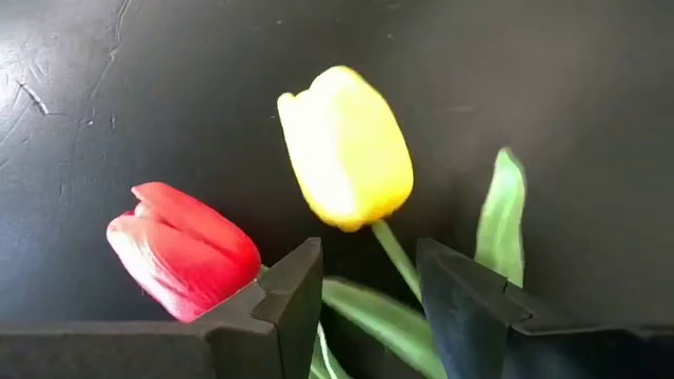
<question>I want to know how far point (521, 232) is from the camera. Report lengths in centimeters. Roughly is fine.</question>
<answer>Roughly 12 centimeters.</answer>
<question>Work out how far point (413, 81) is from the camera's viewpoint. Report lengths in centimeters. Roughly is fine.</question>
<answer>Roughly 12 centimeters.</answer>
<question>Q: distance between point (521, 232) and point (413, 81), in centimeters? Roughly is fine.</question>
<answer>Roughly 7 centimeters.</answer>
